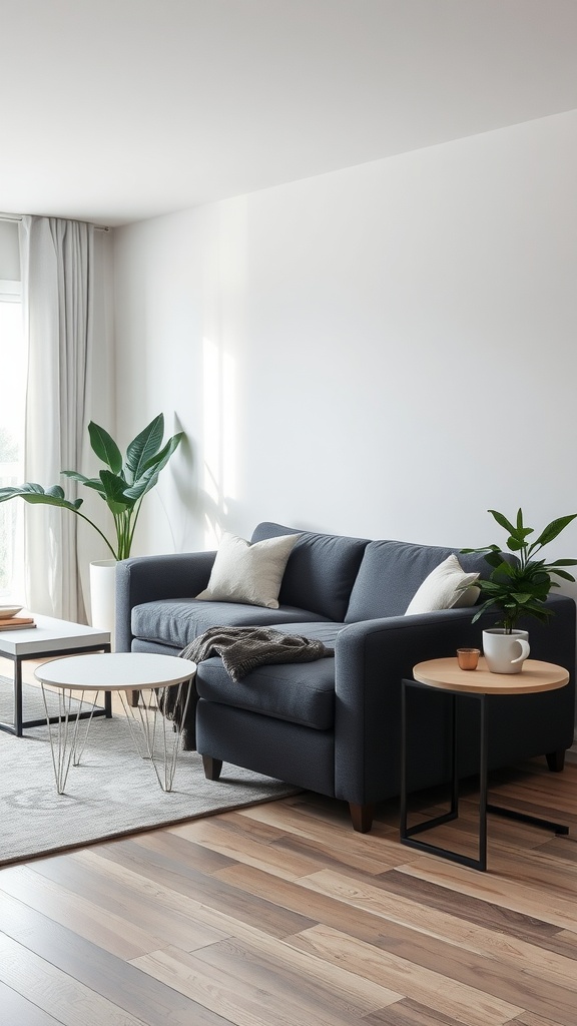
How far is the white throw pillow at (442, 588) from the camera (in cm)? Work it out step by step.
Edges: (414, 595), (479, 595)
True size: about 23.9 cm
Apparent size = 479 - 414 = 65 px
Focal length: about 1060 px
Depth = focal length * true size / apparent size = 1060 * 23.9 / 65 = 389.8 cm
